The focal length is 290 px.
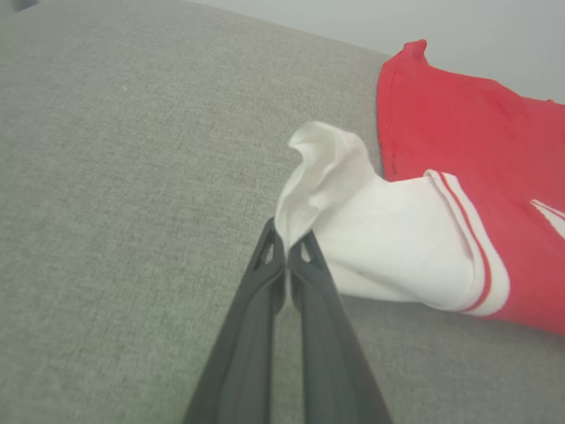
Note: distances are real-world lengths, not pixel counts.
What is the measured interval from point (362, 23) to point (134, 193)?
54.0cm

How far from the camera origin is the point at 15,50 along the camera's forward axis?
24.6 centimetres

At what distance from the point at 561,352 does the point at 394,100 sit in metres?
0.233

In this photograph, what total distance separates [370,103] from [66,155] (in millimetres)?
244

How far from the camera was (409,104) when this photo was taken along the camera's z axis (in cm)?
27.1

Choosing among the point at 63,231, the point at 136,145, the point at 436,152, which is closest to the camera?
the point at 63,231

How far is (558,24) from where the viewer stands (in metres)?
0.453

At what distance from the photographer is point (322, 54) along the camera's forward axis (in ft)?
1.085

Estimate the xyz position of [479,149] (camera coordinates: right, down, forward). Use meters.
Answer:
(0.172, -0.055, 0.238)

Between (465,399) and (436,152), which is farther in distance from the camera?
(436,152)

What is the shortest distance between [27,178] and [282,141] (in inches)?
6.21

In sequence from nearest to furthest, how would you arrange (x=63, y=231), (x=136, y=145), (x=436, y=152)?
(x=63, y=231)
(x=136, y=145)
(x=436, y=152)

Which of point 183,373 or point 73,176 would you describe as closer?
point 183,373

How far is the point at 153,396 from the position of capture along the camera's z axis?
127mm

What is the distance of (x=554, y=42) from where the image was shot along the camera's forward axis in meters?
0.474

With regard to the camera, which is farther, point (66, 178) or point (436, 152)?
point (436, 152)

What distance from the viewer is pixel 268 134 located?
0.713ft

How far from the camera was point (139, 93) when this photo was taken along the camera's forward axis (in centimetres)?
22.5

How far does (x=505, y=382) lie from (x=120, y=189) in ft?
0.796

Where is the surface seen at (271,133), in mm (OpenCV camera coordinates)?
(-8, -60, 219)

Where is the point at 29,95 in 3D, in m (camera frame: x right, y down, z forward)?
(-0.183, -0.084, 0.210)

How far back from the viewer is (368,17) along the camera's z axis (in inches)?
20.00

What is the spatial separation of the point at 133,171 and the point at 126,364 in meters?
0.108
